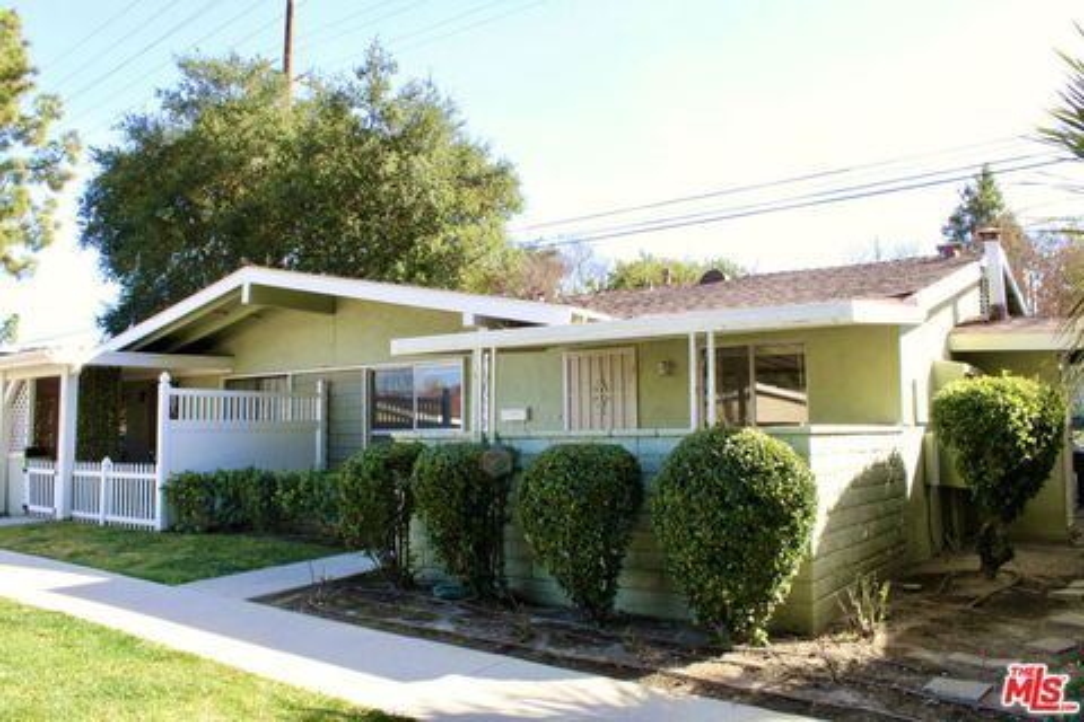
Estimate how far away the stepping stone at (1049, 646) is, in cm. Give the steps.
Edge pixels: (1029, 642), (1075, 647)
True size: about 32.8 cm
Size in the image = sqrt((1075 - 1029)^2 + (647 - 642)^2) = 46 px
Focal length: about 850 px
Distance from the camera = focal length * true size / size in the image = 850 * 32.8 / 46 = 606.1 cm
